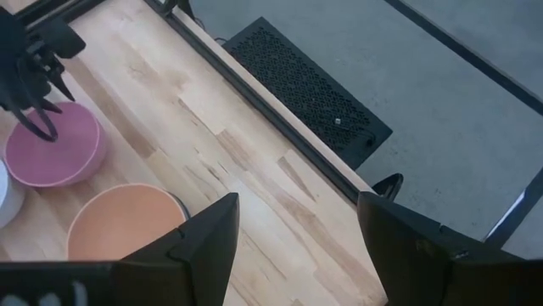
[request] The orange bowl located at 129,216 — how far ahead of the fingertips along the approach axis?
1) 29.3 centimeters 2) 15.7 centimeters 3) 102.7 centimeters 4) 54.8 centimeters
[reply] 1
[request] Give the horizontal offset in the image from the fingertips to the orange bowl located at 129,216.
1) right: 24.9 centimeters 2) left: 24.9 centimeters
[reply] 2
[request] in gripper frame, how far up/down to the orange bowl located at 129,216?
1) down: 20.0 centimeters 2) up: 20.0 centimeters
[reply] 1
